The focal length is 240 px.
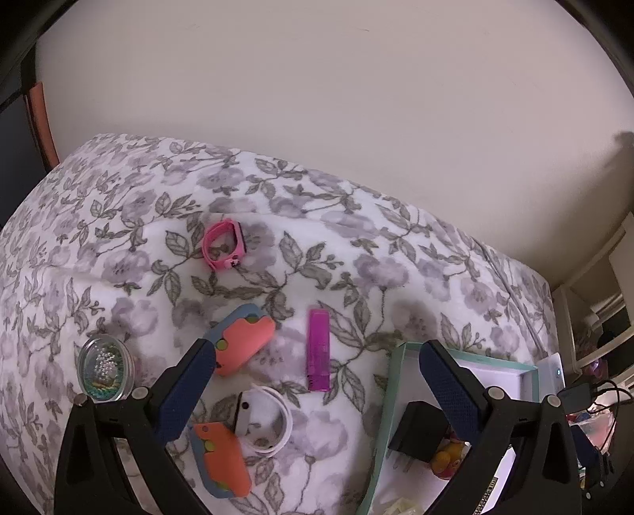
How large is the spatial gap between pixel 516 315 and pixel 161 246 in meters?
0.521

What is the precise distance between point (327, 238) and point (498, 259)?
0.317m

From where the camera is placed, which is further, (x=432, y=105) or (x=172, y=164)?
(x=172, y=164)

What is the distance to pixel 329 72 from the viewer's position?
26.7 cm

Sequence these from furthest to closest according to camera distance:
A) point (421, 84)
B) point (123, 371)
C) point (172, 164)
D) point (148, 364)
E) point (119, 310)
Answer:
point (172, 164) → point (421, 84) → point (119, 310) → point (148, 364) → point (123, 371)

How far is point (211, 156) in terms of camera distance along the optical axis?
372mm

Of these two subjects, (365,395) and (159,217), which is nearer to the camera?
(365,395)

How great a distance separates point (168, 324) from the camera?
0.210m

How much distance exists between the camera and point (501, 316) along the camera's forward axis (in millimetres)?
279

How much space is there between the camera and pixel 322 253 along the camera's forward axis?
287 mm

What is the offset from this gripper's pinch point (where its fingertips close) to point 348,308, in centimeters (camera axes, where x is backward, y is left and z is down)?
(-12.2, -3.4, 0.3)

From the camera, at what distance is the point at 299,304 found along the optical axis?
0.813ft

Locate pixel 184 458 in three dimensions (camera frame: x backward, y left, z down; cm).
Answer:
(-14.3, 11.6, 16.3)

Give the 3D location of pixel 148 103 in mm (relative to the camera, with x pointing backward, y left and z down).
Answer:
(-356, 385, -387)

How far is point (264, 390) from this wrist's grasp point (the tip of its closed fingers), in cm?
8.9

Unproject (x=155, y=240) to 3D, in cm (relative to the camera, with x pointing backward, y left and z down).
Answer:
(-26.1, 20.5, -4.1)

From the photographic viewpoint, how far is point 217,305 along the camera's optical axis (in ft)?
0.762

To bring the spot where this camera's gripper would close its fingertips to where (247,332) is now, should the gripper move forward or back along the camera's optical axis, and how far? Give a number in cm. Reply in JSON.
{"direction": "forward", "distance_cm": 7.3}

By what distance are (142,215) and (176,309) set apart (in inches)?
6.74

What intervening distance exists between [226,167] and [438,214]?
0.368 meters

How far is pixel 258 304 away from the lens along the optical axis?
0.240m

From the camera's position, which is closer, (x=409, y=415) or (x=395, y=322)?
(x=409, y=415)

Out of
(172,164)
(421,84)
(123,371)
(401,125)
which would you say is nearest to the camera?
(123,371)

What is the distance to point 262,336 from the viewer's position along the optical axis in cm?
20.6

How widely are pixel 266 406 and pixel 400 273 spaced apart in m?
0.213

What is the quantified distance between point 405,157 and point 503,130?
17.3 cm

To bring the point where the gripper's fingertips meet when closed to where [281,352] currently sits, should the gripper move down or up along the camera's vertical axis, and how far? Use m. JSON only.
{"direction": "down", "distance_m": 0.040}
